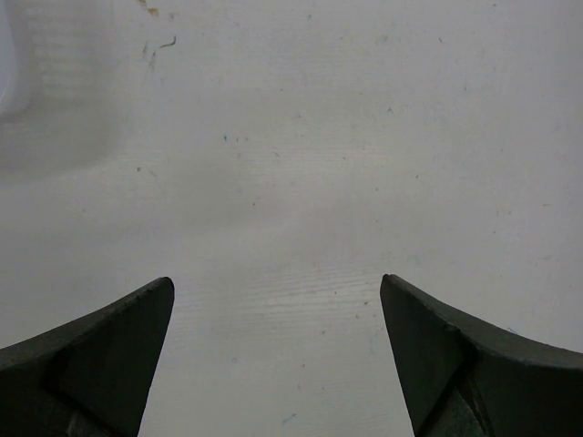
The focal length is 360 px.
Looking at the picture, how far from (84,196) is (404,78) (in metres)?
0.309

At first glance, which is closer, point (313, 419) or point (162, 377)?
point (162, 377)

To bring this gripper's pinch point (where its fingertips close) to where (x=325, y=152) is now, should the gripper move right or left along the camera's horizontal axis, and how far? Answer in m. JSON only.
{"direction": "right", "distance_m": 0.034}

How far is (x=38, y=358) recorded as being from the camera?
0.071m

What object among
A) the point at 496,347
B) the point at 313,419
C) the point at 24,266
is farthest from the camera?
the point at 313,419

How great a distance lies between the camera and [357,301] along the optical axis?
34.5 cm

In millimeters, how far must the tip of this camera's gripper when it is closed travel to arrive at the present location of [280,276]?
182

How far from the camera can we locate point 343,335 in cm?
34.4

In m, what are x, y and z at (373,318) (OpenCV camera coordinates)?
(0.074, 0.095, 0.349)

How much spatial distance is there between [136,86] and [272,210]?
0.511 ft

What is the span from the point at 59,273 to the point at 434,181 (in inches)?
13.76

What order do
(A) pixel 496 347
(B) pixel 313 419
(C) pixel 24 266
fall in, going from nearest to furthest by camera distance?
(A) pixel 496 347 < (C) pixel 24 266 < (B) pixel 313 419

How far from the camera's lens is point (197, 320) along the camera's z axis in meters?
0.315

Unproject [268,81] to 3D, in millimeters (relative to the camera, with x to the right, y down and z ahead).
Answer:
(-26, -125, 317)

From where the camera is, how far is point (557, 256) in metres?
0.389

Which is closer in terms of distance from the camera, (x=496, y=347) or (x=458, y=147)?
(x=496, y=347)

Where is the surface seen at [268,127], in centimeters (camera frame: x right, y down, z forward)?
(-2.6, -8.5, 31.9)

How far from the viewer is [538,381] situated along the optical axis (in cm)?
5.6

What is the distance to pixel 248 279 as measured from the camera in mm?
322

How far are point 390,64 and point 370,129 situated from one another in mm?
67

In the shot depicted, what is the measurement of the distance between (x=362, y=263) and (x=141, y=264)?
0.200 meters

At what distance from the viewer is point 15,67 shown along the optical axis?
275 millimetres

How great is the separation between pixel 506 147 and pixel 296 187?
229mm

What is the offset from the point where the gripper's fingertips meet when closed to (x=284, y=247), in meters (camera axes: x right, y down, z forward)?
(-0.004, -0.001, 0.179)

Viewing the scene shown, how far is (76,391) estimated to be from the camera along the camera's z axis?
0.080 metres

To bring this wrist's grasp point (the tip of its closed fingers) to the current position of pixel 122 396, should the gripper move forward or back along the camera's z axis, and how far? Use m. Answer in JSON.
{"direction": "back", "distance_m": 0.046}

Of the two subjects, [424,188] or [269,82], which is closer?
[269,82]
